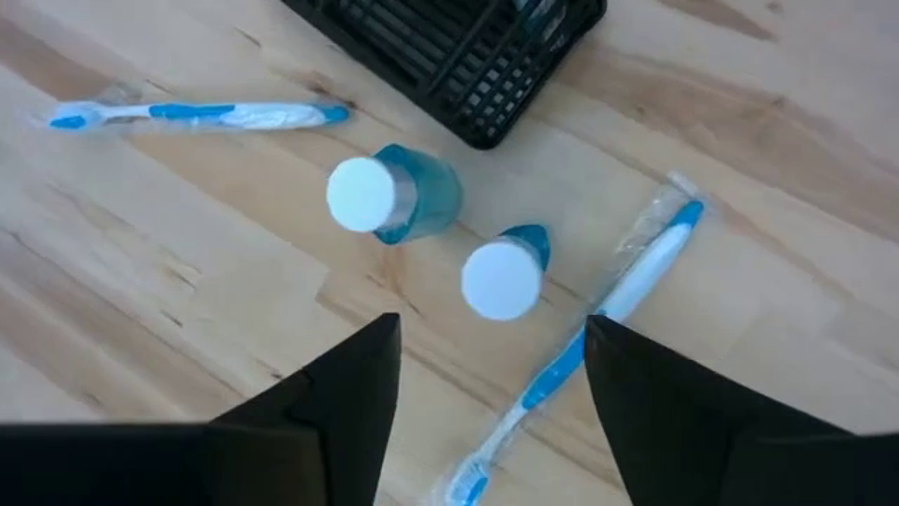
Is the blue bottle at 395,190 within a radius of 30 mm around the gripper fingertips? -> No.
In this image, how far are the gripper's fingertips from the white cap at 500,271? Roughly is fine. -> 22 mm.
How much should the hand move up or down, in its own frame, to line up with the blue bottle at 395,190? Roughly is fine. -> Up by 26 mm.
